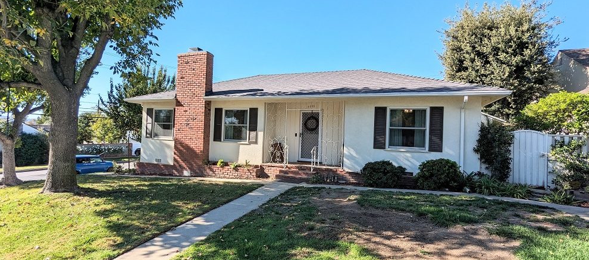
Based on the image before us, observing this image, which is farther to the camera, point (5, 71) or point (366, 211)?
point (5, 71)

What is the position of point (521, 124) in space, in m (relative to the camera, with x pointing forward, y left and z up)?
(9.28, -7.48, 0.20)

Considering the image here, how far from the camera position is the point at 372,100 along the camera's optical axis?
8896 millimetres

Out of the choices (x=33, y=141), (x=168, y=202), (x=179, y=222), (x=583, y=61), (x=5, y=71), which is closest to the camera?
(x=179, y=222)

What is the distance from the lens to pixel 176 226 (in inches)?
189

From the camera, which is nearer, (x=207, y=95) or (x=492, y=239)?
(x=492, y=239)

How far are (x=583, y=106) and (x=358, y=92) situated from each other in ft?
22.1

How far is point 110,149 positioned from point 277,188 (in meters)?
29.9

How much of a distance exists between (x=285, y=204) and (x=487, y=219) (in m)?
3.61

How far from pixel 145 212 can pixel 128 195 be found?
1.84 meters

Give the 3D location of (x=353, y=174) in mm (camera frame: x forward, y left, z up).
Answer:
(8898, -1868, -1388)

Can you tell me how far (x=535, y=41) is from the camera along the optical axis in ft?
45.5

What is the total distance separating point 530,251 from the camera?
3301 mm

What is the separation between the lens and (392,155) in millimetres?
8651

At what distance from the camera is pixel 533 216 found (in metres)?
4.82

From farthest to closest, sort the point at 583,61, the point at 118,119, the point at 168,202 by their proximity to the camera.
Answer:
1. the point at 118,119
2. the point at 583,61
3. the point at 168,202

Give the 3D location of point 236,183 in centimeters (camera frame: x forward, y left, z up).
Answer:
(862, 177, -163)

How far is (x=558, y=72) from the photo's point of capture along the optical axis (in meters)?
14.5

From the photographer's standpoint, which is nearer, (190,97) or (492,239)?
(492,239)

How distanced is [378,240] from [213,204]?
3662 millimetres

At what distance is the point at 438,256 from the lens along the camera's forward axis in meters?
3.29

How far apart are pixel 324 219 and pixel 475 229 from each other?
2216 mm

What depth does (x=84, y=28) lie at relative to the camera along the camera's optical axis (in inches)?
283
